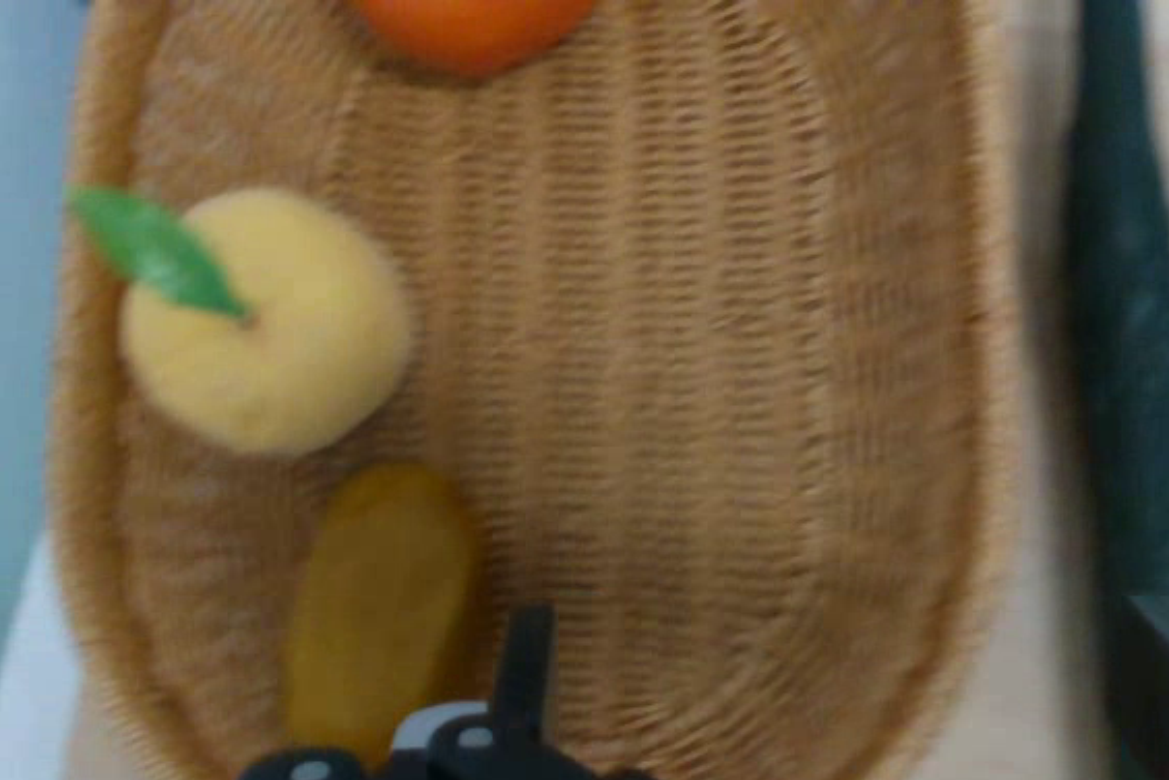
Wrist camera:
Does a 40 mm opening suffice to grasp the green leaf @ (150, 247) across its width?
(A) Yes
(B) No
A

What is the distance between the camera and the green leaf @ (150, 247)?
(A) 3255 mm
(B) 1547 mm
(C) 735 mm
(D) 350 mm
D

